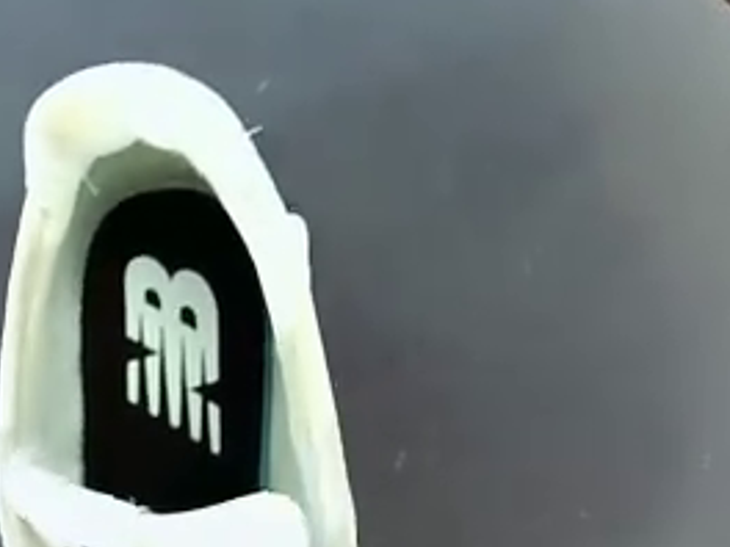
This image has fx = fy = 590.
1. Can you tell if the point at (x=324, y=316) is more than 0.1 m away from the camera? Return a boolean.
True
2. Need depth of the point at (x=490, y=288) from the camera. Reply in plain English.
0.242 m or so.
3. What depth would a depth sensor at the camera report for the point at (x=612, y=429)? Reply in plain English.
About 0.243 m from the camera.
4. If I drew a straight line from the point at (x=612, y=429) to the point at (x=324, y=316), how long would it be? Reply in plain English.
Best guess: 0.140 m.
5. Let me check the distance from the point at (x=579, y=169) to the point at (x=587, y=230). Reply in plain English.
It comes to 0.030 m.
